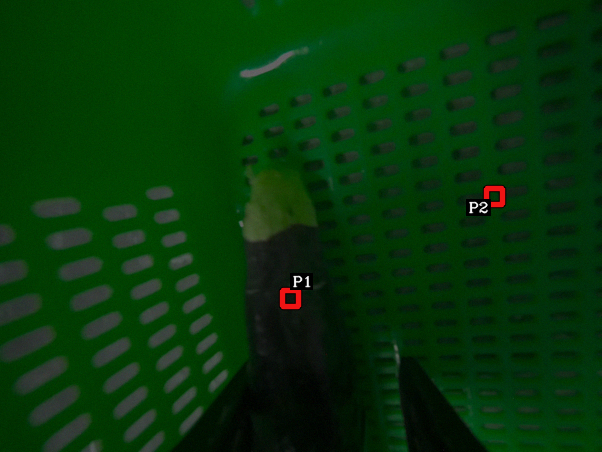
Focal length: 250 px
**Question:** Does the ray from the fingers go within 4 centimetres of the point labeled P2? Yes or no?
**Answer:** No.

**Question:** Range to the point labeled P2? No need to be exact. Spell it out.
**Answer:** Eight centimetres.

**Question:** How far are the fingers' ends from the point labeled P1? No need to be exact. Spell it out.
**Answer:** Four centimetres.

